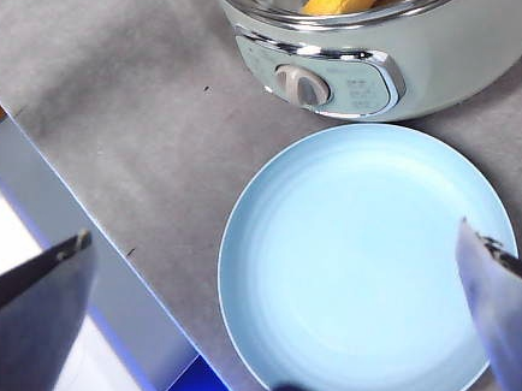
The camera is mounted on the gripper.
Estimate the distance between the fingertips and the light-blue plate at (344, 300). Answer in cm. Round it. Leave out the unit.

25

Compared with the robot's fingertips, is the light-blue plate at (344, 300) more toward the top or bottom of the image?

bottom

